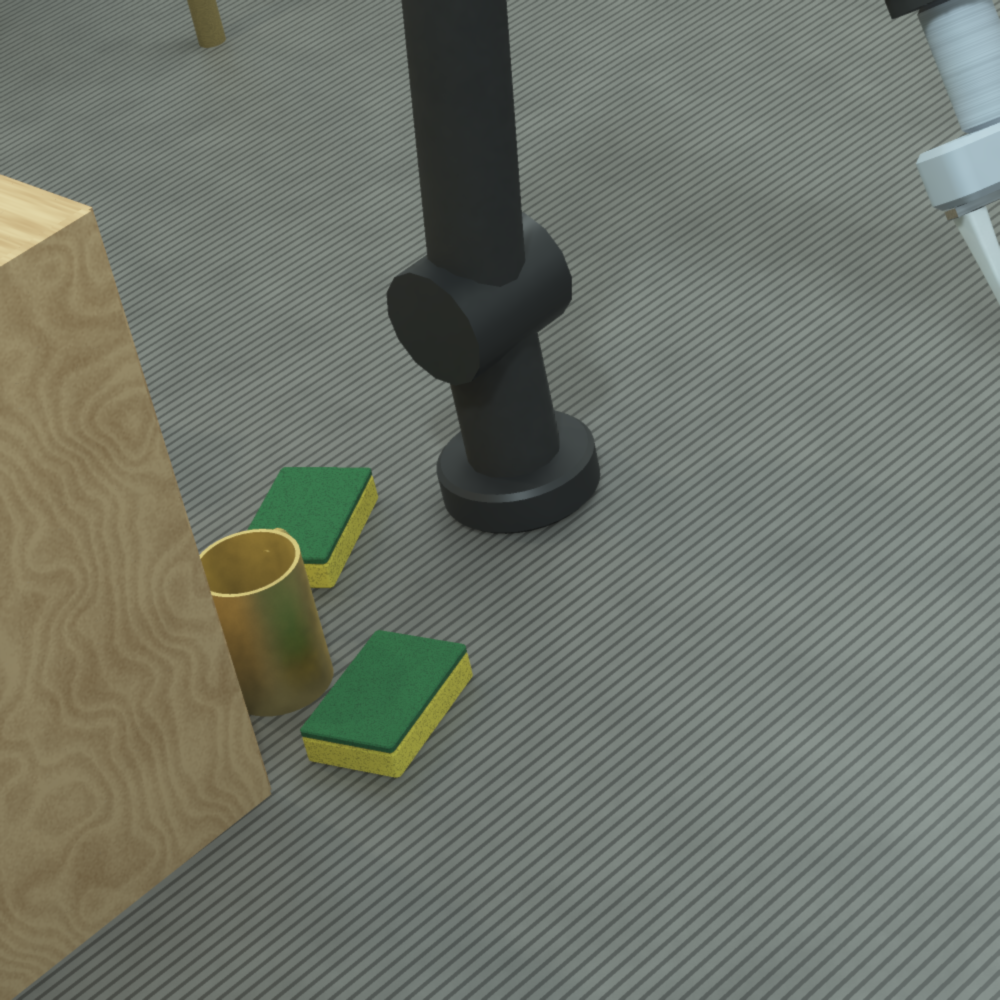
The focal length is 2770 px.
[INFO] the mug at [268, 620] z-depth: 184 cm
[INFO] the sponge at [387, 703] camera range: 183 cm
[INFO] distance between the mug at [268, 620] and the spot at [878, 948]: 48 cm
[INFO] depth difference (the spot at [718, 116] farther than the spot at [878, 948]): 87 cm
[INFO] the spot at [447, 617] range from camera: 194 cm
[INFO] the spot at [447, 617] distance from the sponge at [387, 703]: 13 cm
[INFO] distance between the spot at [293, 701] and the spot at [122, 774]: 19 cm
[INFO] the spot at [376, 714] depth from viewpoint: 182 cm
